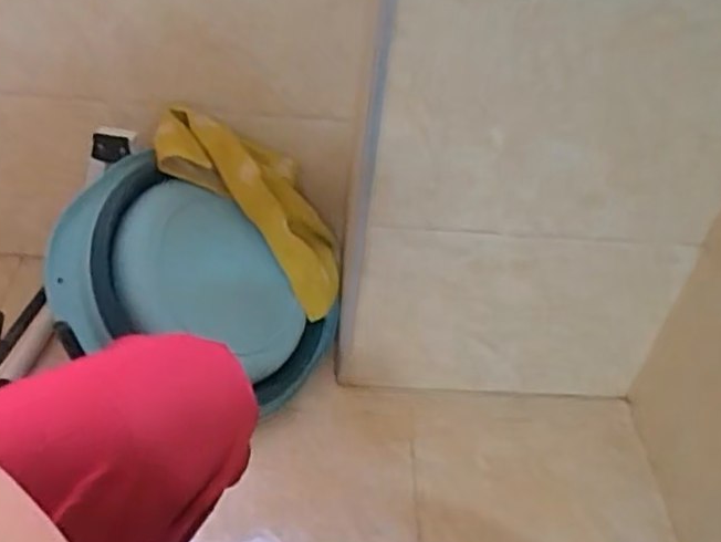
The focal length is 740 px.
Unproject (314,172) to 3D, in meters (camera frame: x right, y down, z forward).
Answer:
(-0.065, -0.140, 1.051)

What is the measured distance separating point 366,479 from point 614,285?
1.287 ft

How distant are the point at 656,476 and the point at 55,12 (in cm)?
95.5

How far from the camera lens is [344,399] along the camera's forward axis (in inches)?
40.12

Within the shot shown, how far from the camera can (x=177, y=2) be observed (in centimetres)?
92.2

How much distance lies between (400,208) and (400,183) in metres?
0.033

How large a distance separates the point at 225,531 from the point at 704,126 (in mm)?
711

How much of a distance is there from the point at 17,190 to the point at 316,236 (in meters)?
0.451

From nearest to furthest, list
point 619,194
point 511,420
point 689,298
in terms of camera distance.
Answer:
point 619,194, point 689,298, point 511,420

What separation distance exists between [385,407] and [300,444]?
13.9 centimetres

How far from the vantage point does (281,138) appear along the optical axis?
103.5 centimetres

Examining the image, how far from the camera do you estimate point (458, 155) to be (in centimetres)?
82.4

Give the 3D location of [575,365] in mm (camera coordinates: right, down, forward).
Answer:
(291, 128, 1009)

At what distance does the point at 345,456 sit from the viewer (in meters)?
0.953

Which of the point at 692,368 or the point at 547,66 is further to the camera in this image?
the point at 692,368

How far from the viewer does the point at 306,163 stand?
3.433 feet

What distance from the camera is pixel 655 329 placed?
96.5 centimetres

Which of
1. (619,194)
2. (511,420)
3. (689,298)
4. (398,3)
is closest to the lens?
(398,3)

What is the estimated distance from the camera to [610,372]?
1012mm

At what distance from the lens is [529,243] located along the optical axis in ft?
2.898

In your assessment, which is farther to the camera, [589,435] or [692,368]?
[589,435]

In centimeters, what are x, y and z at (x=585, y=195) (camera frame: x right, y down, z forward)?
(25.4, -8.5, 84.4)

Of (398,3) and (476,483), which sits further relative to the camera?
(476,483)
